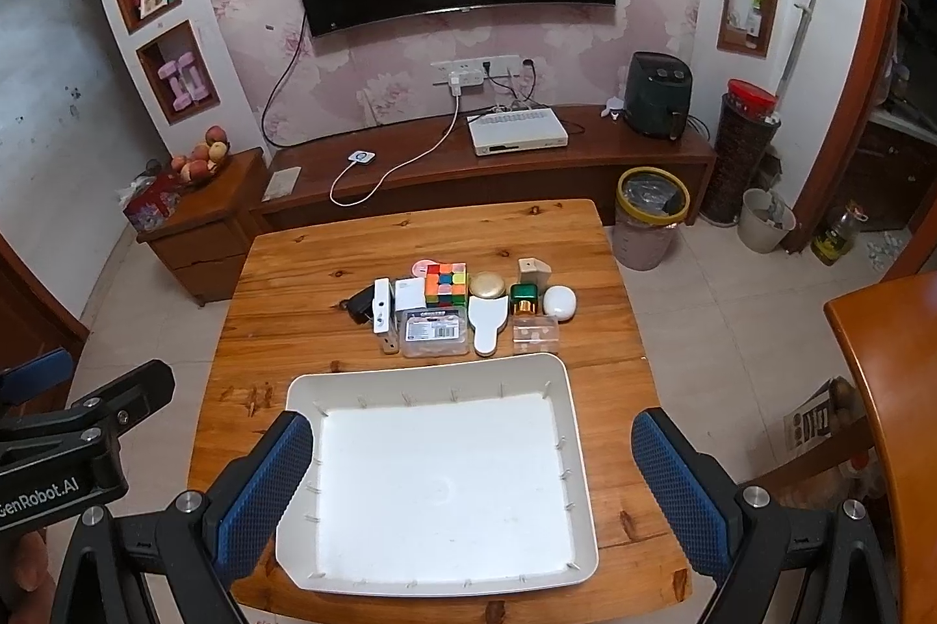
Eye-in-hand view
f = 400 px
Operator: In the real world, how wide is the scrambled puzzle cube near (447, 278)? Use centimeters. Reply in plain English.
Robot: The width of the scrambled puzzle cube near (447, 278) is 5.5cm.
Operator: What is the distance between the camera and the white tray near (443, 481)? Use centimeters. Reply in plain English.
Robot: From where the picture was taken, the white tray near (443, 481) is about 42.3cm away.
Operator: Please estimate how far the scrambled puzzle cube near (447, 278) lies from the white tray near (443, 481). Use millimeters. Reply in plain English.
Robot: In the real scene, the scrambled puzzle cube near (447, 278) and the white tray near (443, 481) are separated by 259mm, point to point.
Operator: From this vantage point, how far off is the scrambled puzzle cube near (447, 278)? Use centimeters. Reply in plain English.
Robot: Looking through the camera, the scrambled puzzle cube near (447, 278) is about 53.2cm away.
